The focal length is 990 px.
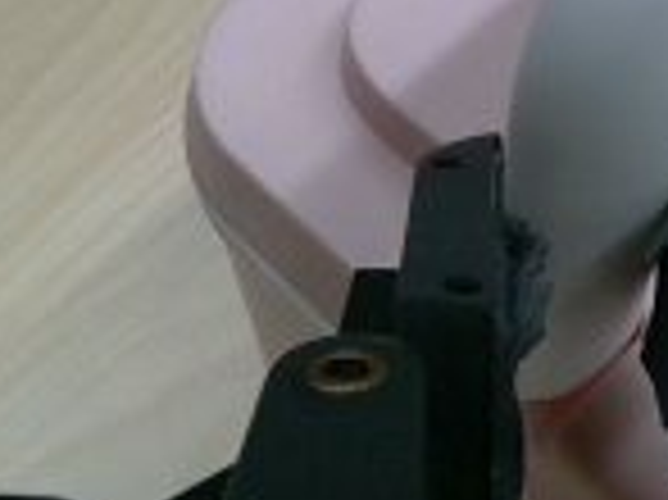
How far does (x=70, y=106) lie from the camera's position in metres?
0.33

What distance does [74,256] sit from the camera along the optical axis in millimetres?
301

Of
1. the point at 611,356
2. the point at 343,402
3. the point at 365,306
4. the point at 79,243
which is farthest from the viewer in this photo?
the point at 79,243

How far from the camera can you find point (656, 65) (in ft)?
0.26

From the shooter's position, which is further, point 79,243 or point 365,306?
point 79,243

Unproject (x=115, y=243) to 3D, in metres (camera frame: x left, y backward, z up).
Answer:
(0.062, -0.303, 0.003)

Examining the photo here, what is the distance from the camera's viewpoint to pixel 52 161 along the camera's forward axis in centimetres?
31.7

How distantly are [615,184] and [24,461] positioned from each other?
0.22 m

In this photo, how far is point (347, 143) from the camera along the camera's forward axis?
0.16 m

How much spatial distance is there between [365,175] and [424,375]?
0.280ft

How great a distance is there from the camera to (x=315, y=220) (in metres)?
0.15

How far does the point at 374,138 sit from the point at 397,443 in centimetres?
9.7

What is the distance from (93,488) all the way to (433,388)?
0.21m

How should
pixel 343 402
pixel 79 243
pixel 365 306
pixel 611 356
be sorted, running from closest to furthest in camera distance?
pixel 343 402 → pixel 365 306 → pixel 611 356 → pixel 79 243

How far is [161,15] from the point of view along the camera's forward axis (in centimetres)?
34.1

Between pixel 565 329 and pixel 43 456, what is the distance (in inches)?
7.94

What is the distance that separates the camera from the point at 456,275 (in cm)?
8.1

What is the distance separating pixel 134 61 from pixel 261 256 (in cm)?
18.8

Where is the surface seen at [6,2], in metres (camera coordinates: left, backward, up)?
(0.107, -0.345, 0.083)

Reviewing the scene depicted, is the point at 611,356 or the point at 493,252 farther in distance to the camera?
the point at 611,356

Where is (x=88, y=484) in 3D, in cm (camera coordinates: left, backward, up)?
(6.1, -27.2, -5.9)

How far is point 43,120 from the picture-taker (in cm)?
32.4
